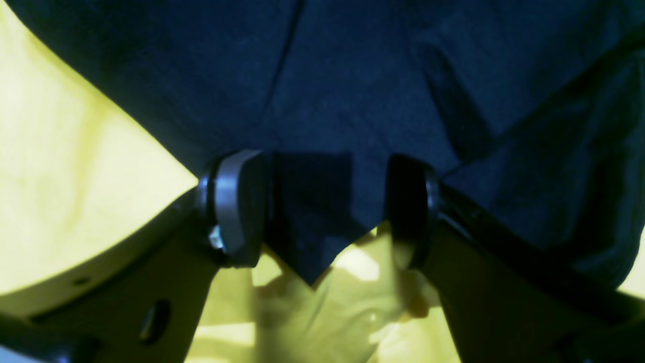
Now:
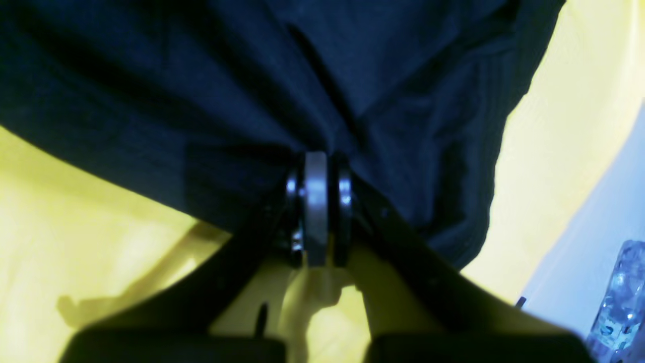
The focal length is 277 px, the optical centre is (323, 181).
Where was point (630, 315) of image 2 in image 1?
out of view
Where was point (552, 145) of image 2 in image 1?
out of view
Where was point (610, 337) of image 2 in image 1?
out of view
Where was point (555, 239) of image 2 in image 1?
out of view
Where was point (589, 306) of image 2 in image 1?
out of view
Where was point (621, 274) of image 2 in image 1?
out of view
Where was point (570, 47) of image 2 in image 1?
out of view
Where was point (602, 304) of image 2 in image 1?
out of view
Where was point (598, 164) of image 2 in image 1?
out of view
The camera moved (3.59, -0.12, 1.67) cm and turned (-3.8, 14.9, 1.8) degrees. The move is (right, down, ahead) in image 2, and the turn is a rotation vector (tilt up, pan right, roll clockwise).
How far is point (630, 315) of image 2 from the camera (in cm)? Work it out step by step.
Same point in image 1: out of view, so can't triangulate
Estimated depth ≈ 36.1 cm
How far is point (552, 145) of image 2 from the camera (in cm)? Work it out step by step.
Same point in image 1: out of view, so can't triangulate
Estimated depth ≈ 23.0 cm
